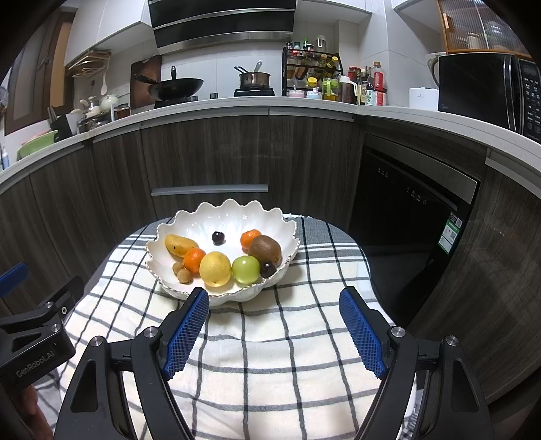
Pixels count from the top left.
Along the viewing direction, how far away is the white scalloped bowl? Roughly is fine.
=> 48 centimeters
Tell me the distance from the camera to pixel 442,250. Roughly is fine.
=> 36 centimeters
What distance is there between pixel 160,276 and the checked cloth near 287,355? Roughly is fine.
=> 23 centimeters
How far does the camera sit from pixel 104,239? Roughly is fine.
=> 94 centimeters
